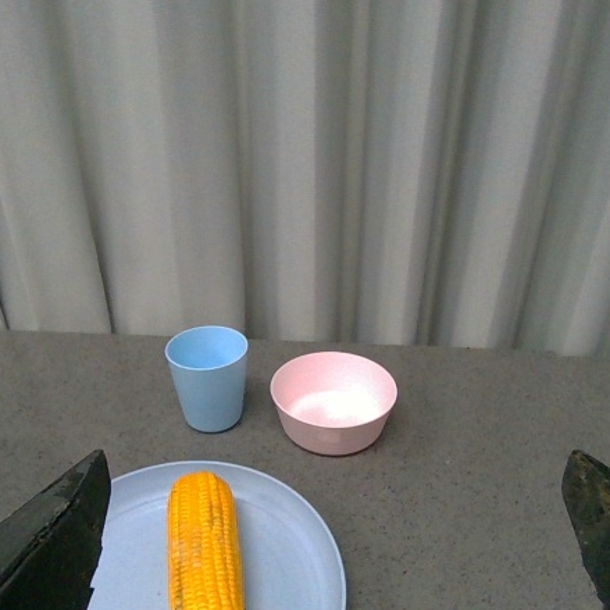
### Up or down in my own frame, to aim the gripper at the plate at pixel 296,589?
Down

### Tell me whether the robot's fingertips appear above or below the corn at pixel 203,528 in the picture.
Above

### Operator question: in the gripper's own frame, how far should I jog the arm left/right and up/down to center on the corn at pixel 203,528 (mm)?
Left: 59 mm, then down: 223 mm

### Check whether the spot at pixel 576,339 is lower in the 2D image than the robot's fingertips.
No

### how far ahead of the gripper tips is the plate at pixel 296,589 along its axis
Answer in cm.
Approximately 17 cm

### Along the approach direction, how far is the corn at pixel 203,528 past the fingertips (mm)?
Approximately 179 mm

